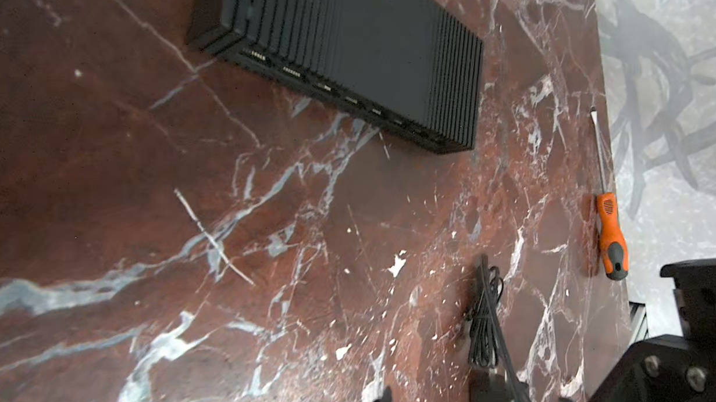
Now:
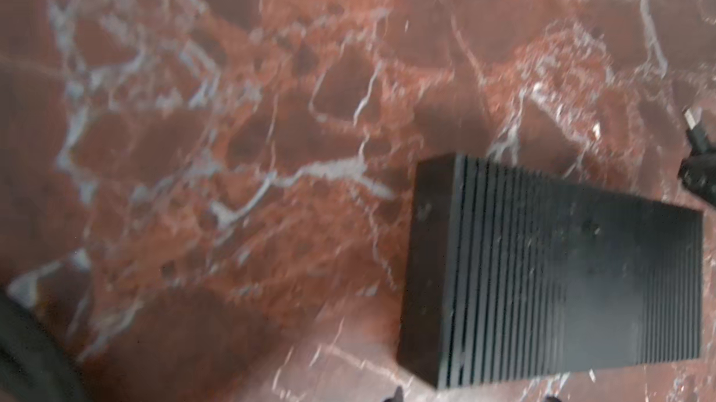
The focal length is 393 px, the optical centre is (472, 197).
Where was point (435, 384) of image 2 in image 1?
[218, 25]
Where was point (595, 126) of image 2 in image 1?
out of view
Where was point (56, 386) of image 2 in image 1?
out of view
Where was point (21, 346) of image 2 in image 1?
out of view
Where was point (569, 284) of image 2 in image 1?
[362, 23]
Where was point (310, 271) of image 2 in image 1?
out of view
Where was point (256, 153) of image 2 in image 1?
out of view
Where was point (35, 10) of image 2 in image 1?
out of view
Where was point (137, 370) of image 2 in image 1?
out of view
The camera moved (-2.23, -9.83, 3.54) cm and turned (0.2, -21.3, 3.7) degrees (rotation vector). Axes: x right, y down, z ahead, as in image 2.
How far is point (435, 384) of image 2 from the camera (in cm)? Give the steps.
Match in image 1: (218, 25)
Lens distortion: small, but non-square pixels can throw off triangulation
Depth by eye ~ 11.0 cm
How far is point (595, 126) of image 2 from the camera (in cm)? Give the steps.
Match in image 1: out of view, so can't triangulate
Depth by eye ~ 19.3 cm
